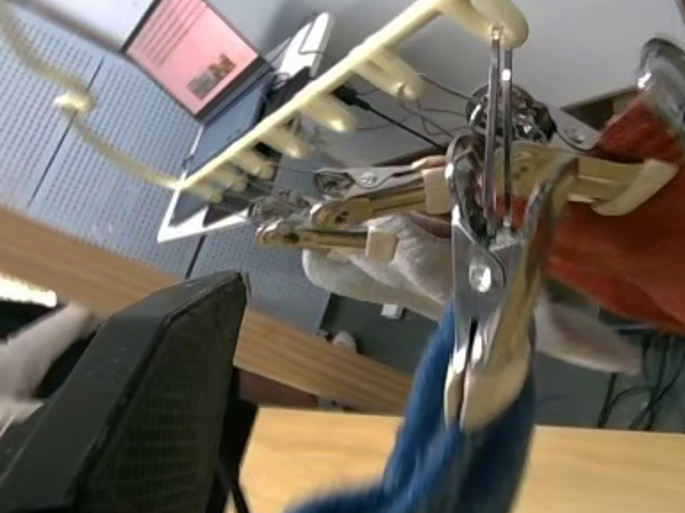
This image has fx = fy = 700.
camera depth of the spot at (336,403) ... 65 cm
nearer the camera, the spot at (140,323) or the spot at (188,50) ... The spot at (140,323)
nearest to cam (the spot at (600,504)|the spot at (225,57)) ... The spot at (600,504)
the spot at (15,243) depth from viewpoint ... 52 cm
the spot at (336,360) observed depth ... 64 cm
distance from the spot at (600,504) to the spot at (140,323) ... 34 cm
